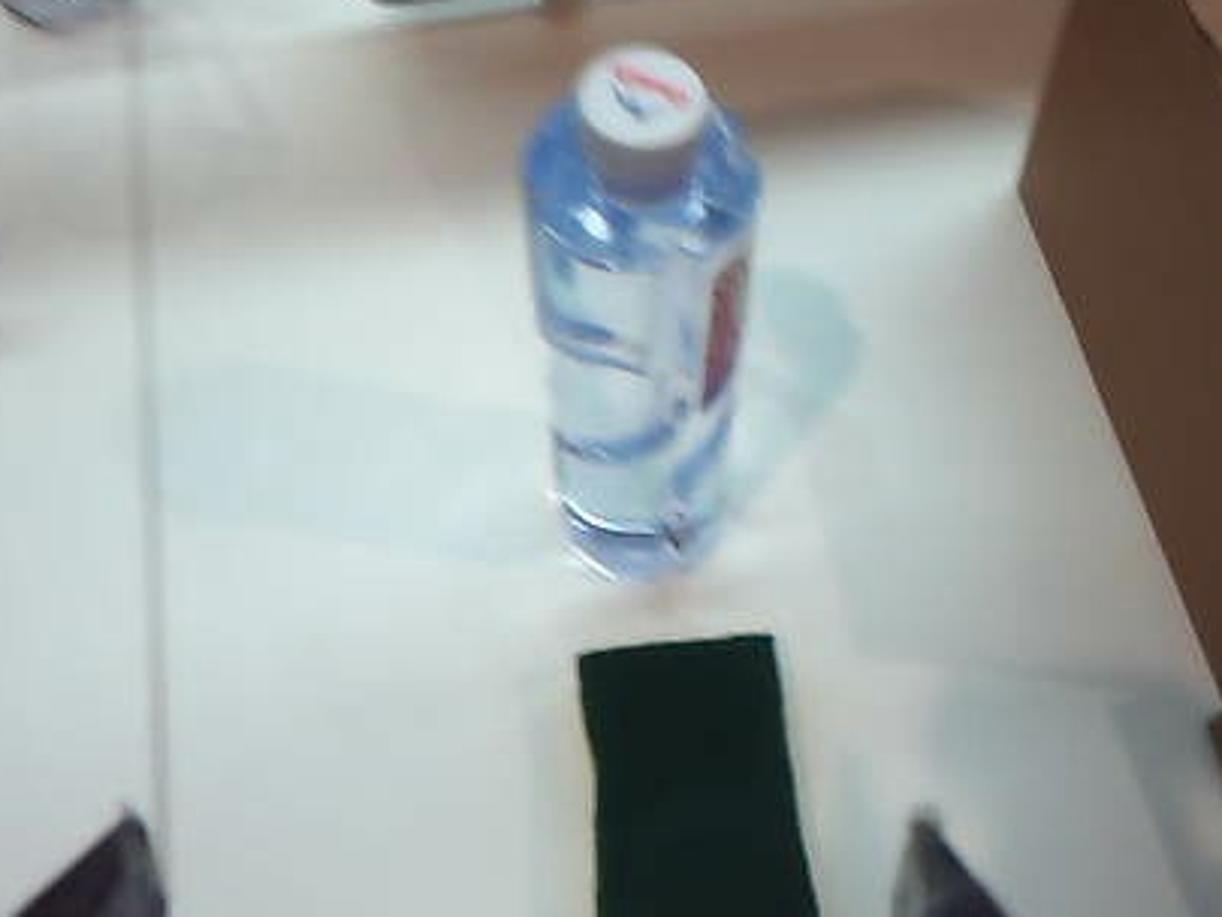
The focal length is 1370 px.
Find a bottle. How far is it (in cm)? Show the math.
Pixel: (638, 324)
Opposite edges: (535, 313), (749, 313)
Span in the image = 749 - 535 = 214 px
Real span ~ 6.0 cm
Depth = focal length * real span / span in the image = 1370 * 6.0 / 214 = 38.4 cm
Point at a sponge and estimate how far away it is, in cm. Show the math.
Pixel: (698, 806)
Opposite edges: (591, 820), (798, 801)
Span in the image = sqrt((798 - 591)**2 + (820 - 801)**2) = 208 px
Real span ~ 6.8 cm
Depth = focal length * real span / span in the image = 1370 * 6.8 / 208 = 44.8 cm
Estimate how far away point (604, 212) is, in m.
0.342
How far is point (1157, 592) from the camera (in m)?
0.513
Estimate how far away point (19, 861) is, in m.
0.465
